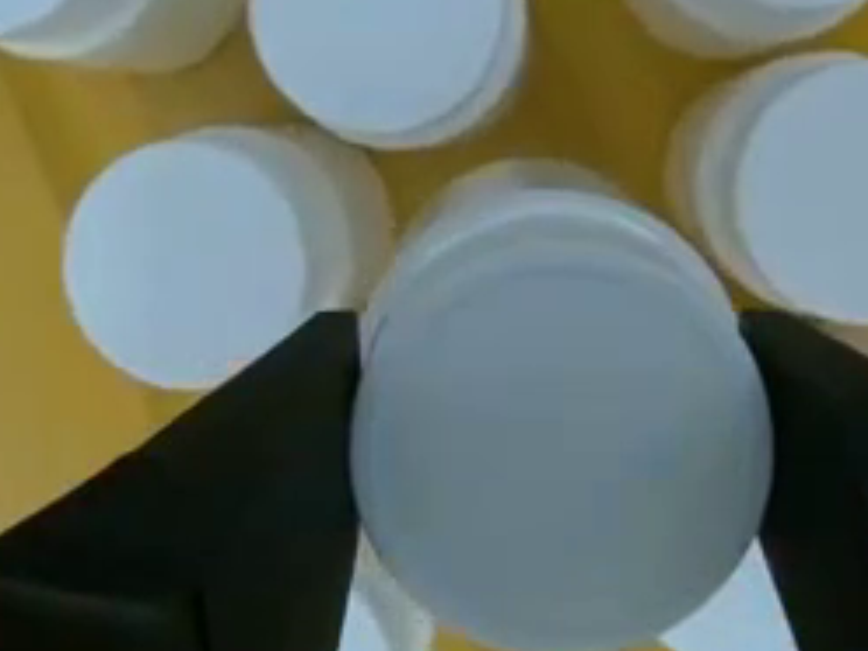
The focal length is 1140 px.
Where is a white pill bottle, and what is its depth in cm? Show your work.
Location: (554, 442)
Edges: (355, 421), (768, 421)
Size in the image = 768 - 355 = 413 px
Actual size ≈ 3.4 cm
Depth = focal length × actual size / size in the image = 1140 × 3.4 / 413 = 9.4 cm
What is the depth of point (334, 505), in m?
0.089
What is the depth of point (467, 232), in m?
0.100
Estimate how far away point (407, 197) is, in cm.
22.6
